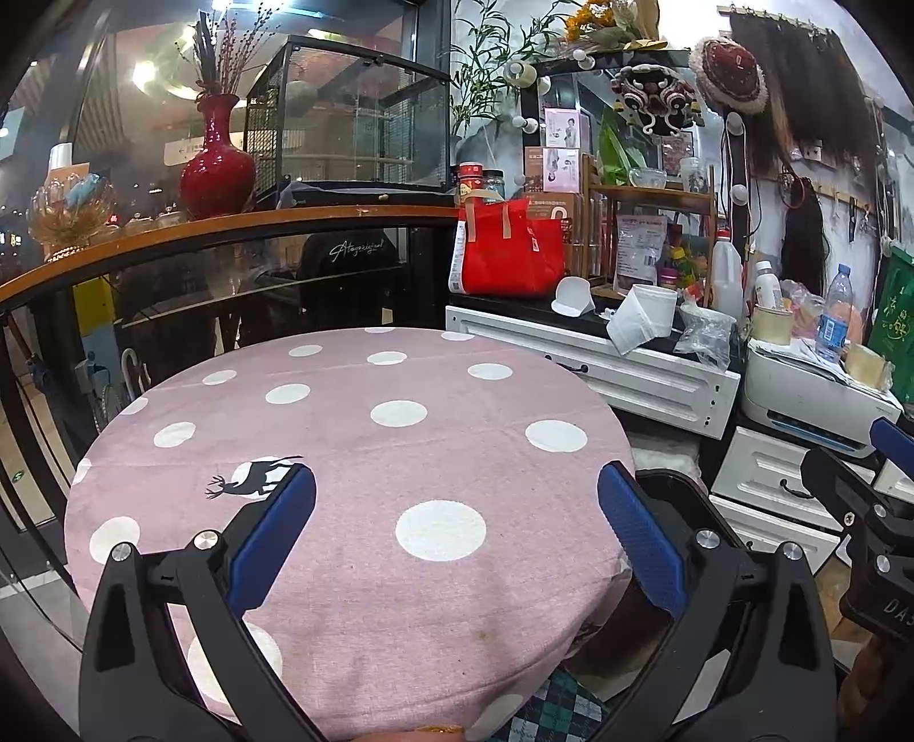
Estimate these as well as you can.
Looking at this photo, what's the depth of the red vase at column 217, row 181, in cm? A rough figure will do. Return JSON.
Answer: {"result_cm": 65}
Not the length, the width: how wide is the red bag at column 506, row 253, in cm? A rough figure will do. Return JSON.
Answer: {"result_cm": 31}
